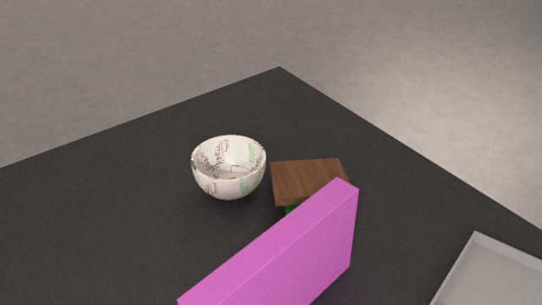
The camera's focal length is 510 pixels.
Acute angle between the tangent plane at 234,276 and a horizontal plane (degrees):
0
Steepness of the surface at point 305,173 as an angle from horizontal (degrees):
13
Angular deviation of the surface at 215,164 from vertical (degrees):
33
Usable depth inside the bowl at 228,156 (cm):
4.9
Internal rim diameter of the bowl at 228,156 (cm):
9.2
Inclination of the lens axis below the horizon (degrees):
38
